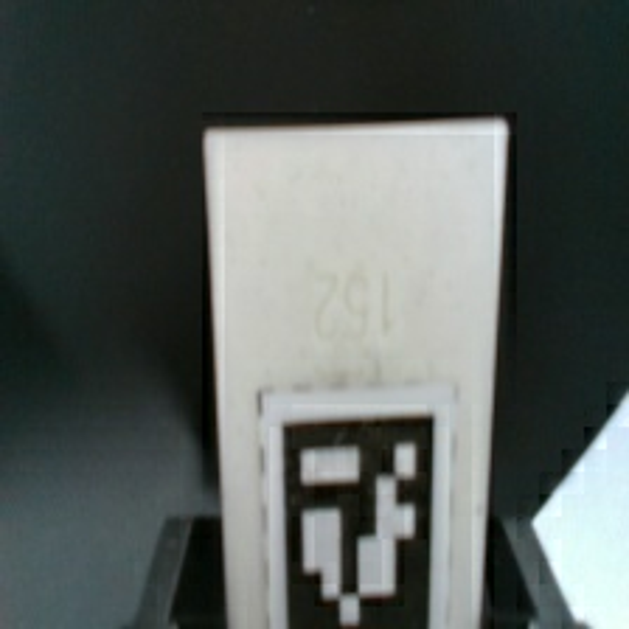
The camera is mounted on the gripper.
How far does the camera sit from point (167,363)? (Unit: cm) approx. 8.9 cm
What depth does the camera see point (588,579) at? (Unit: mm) approx. 111 mm
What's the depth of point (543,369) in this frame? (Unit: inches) approx. 3.9 in
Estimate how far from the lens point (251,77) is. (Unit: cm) approx. 8.2 cm
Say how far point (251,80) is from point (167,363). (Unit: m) approx. 0.036 m
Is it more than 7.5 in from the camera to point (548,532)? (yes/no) no
